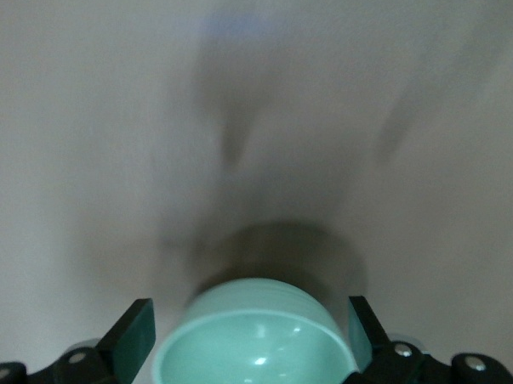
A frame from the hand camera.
relative position of the green bowl seen at 235,350 wrt fingertips in gripper coords
Options: left by 0.02 m; up by 0.07 m; forward by 0.07 m | left by 0.02 m; down by 0.07 m; forward by 0.07 m
left by 0.02 m; down by 0.07 m; forward by 0.07 m
